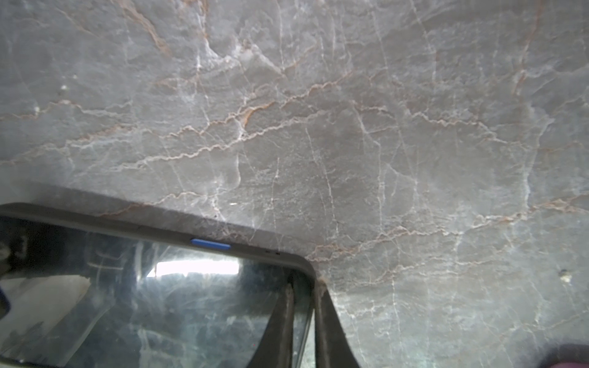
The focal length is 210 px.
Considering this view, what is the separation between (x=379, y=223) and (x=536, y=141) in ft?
0.260

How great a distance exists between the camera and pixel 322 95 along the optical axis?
0.298ft

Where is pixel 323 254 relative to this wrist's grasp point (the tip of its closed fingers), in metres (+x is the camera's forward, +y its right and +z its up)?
(0.009, 0.012, 0.014)

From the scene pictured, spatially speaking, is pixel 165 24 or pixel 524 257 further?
pixel 524 257

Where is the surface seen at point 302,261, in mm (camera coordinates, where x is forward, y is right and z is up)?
(102, 0, -39)

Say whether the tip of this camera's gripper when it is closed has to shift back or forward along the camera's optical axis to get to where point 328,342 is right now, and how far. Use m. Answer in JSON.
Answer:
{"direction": "back", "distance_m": 0.032}

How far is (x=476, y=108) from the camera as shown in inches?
3.65

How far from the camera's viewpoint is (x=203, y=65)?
0.289ft

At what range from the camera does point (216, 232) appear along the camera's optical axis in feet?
0.331

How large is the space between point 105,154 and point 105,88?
2.7 cm

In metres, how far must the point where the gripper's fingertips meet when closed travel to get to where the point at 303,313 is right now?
0.020

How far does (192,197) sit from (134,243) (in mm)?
35

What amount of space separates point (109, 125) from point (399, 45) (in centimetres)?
13.0

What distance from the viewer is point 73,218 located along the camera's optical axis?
96 mm

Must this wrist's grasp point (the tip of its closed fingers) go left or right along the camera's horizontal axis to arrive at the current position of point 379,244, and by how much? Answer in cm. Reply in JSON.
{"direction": "right", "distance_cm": 3.9}

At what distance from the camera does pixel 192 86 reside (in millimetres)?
90

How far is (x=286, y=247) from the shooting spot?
0.337 ft

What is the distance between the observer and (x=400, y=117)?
0.093 meters

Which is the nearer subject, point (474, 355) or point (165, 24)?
point (165, 24)

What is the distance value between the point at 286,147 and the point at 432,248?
86mm

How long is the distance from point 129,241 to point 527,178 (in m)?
0.190

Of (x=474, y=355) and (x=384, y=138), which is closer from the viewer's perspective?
(x=384, y=138)

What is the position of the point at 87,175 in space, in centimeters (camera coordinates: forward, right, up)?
(9.5, -9.9, 0.0)

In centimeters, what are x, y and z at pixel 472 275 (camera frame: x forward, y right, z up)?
(10.7, 8.7, -4.8)

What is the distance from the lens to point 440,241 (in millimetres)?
103
